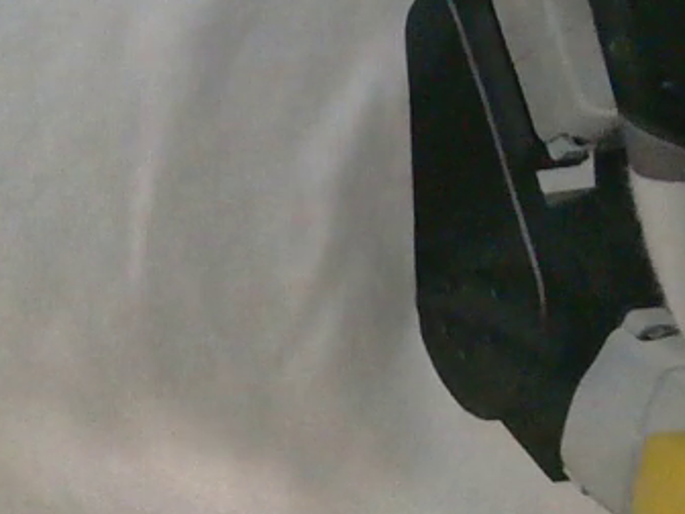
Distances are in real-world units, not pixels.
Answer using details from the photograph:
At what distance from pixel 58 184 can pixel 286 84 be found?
0.039 meters

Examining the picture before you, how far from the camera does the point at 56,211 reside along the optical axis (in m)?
0.117

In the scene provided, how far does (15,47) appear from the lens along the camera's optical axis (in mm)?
115

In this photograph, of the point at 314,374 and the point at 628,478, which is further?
the point at 314,374

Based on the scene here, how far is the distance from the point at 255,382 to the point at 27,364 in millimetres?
34

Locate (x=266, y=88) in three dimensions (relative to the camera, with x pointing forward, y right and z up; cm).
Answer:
(12.5, -1.2, 2.7)

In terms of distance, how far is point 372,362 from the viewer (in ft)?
0.428

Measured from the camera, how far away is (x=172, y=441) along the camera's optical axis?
12.2 centimetres

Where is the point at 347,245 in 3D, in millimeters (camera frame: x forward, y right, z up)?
(129, 1, 2)

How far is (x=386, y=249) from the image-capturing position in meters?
0.131

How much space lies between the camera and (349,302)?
5.09 inches

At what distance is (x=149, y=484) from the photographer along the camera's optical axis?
12.2cm

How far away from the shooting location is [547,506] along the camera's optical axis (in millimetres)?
139

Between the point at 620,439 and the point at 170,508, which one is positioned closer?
the point at 620,439

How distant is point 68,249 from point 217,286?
0.91 inches

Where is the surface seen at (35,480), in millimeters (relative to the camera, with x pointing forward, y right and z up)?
(117, -45, -33)

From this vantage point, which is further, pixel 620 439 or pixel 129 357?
pixel 129 357

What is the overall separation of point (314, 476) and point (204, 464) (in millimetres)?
17

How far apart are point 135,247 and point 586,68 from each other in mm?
69

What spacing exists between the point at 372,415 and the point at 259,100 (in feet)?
0.174

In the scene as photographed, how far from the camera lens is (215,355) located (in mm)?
124
